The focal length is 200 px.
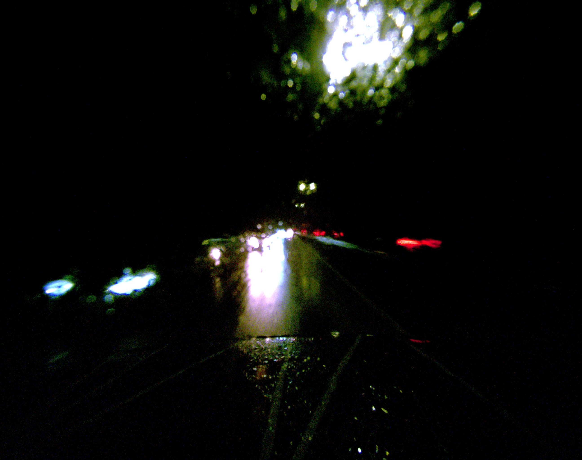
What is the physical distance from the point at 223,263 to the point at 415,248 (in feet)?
31.7

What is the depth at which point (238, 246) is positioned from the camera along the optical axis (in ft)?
79.2

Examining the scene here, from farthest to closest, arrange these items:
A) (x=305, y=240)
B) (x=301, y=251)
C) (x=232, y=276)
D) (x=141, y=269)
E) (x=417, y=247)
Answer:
(x=305, y=240)
(x=301, y=251)
(x=417, y=247)
(x=232, y=276)
(x=141, y=269)

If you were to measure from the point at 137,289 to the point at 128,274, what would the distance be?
26.9 inches

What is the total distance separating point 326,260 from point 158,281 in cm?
818

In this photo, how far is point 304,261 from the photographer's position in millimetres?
10931

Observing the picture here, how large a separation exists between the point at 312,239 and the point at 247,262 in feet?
59.1

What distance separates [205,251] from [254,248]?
10900 millimetres

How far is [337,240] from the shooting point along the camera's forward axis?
48.3ft

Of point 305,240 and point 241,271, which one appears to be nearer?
point 241,271

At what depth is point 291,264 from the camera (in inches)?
398

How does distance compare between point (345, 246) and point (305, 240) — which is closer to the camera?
point (345, 246)

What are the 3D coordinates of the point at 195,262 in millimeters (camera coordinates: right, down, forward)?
(-2760, 874, 5844)

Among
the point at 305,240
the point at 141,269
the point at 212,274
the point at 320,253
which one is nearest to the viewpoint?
the point at 141,269

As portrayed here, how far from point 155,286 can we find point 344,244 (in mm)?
9637

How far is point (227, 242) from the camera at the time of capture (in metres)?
31.1

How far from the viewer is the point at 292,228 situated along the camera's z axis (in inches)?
2712

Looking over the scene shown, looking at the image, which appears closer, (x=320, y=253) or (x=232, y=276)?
(x=232, y=276)

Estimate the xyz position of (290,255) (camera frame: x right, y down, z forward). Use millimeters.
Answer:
(-136, 1543, 13604)

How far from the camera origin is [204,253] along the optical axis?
6777mm

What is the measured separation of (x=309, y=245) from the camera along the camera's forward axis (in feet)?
69.3

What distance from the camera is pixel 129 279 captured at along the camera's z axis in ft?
13.0

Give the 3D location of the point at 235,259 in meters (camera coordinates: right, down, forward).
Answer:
(-3.57, 1.68, 12.86)
